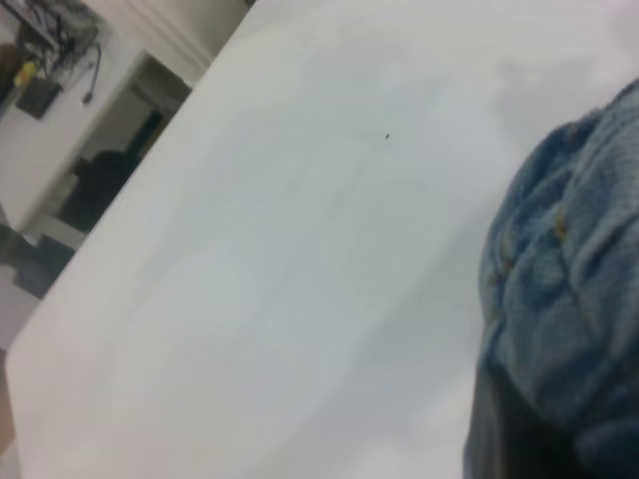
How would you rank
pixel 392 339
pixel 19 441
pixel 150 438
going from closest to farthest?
pixel 392 339 → pixel 150 438 → pixel 19 441

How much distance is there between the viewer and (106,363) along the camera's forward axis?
0.59m

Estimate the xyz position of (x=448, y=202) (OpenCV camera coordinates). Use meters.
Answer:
(0.085, -0.027, 0.386)

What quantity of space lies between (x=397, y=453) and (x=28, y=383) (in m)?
0.54

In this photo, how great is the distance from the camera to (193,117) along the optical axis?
0.75m

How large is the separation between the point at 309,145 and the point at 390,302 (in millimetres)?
204

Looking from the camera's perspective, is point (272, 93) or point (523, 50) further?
point (272, 93)

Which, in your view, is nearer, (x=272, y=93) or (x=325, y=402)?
(x=325, y=402)

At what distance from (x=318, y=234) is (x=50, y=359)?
0.41 meters

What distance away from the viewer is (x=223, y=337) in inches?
18.92

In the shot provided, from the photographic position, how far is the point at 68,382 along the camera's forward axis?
635 mm

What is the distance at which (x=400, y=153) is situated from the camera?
44.2 centimetres

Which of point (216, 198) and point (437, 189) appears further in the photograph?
point (216, 198)

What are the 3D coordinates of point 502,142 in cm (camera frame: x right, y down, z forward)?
(11.7, -6.4, 38.1)

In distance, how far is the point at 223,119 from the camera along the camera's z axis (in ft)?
2.24

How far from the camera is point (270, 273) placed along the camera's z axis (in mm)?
478

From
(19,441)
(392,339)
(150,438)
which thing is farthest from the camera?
(19,441)

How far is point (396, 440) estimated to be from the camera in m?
0.33

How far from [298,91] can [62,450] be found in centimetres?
40.9

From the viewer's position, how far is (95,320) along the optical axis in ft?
2.17

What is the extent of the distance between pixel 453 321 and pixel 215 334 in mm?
219

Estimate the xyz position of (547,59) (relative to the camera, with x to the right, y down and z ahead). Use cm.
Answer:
(14.8, -11.8, 39.0)

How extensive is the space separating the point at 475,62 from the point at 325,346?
8.98 inches
